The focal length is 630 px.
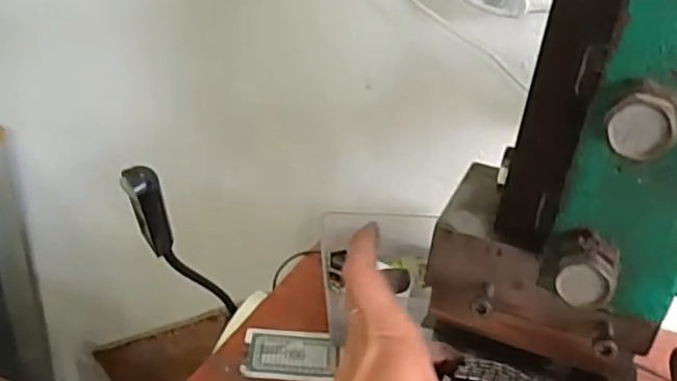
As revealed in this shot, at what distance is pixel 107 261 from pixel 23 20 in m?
0.384

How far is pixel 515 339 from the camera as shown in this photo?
12.57 inches

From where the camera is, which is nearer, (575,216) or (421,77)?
(575,216)

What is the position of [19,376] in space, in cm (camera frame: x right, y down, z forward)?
(-55.1, 32.1, 107.9)

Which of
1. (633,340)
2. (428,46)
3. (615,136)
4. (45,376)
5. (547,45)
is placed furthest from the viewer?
(45,376)

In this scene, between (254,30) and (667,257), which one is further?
(254,30)

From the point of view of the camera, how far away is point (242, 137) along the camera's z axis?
0.792 m

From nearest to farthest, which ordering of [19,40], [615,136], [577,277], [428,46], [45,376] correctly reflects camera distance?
[615,136]
[577,277]
[428,46]
[19,40]
[45,376]

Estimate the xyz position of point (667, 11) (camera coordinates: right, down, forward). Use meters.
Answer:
(0.089, -0.049, 0.170)

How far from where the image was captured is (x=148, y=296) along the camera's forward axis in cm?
103.7

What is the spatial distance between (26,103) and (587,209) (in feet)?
2.894

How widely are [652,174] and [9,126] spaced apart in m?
0.914

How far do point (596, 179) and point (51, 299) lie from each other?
1.014m

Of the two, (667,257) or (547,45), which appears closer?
(667,257)

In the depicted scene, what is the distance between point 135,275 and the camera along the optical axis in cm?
102.4

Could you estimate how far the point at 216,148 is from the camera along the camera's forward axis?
786 mm

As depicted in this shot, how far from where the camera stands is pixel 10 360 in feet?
3.482

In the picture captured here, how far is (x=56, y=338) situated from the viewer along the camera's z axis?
1.066m

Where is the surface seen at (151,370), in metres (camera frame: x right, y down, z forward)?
(-0.280, 0.269, 0.938)

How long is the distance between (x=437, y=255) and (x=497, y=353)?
0.383ft

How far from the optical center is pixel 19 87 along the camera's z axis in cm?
88.8

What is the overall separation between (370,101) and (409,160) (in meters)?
0.075

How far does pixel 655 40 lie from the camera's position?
174 mm
